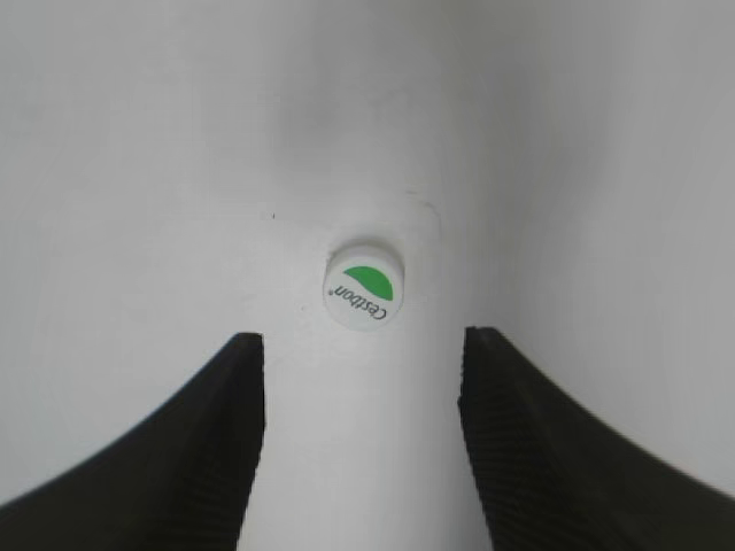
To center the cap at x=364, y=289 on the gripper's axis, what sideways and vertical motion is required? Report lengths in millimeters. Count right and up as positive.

1, -23

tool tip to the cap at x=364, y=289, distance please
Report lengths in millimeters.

84

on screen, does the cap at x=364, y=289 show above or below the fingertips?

above

